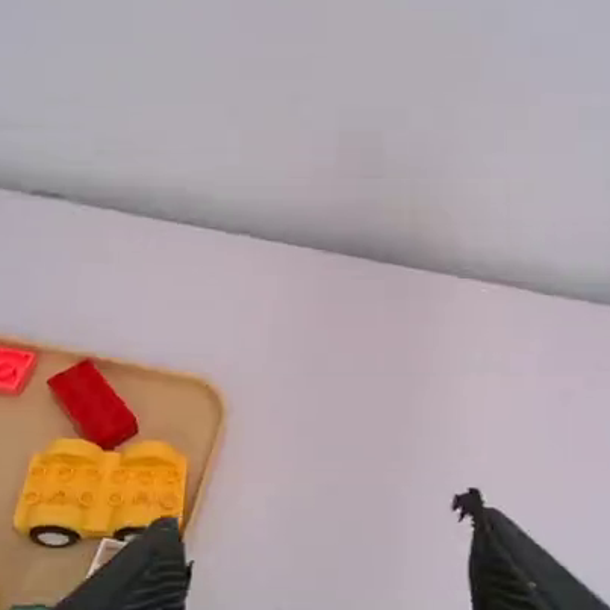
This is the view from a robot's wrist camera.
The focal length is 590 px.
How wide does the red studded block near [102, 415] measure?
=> approx. 32 mm
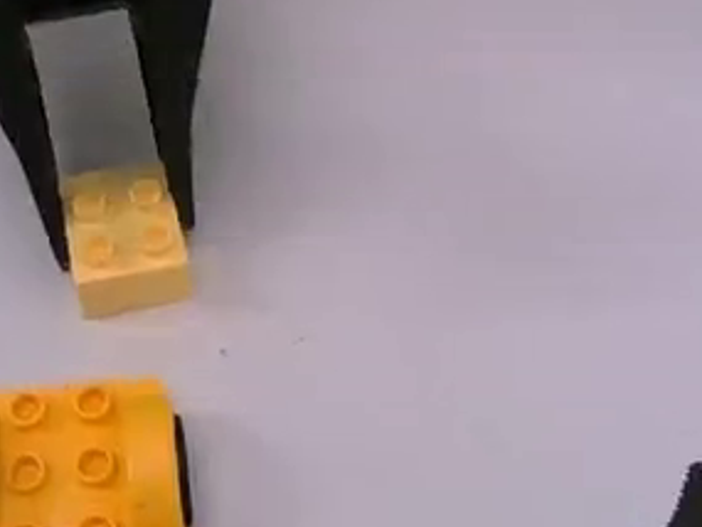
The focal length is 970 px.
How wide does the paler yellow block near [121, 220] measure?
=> approx. 31 mm
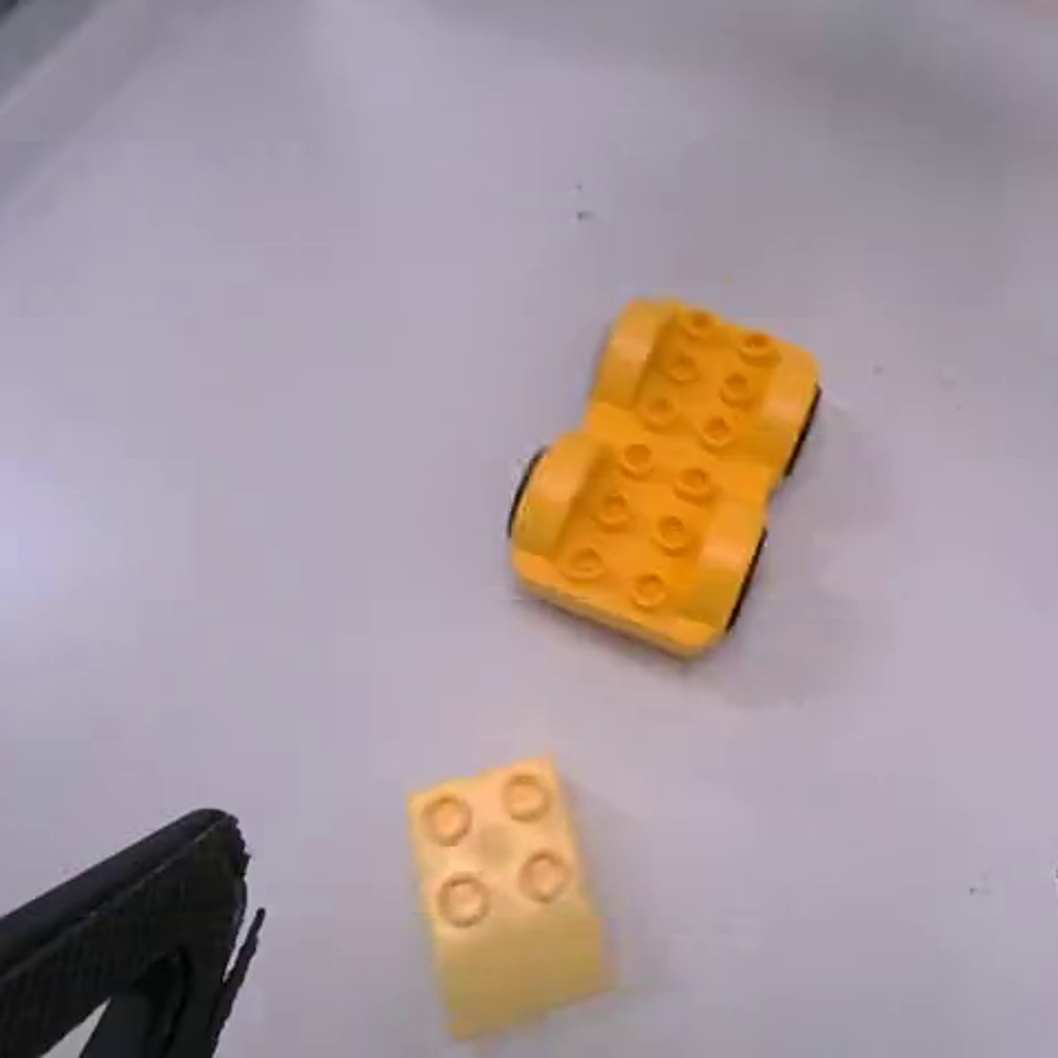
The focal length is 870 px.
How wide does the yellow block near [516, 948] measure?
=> approx. 31 mm
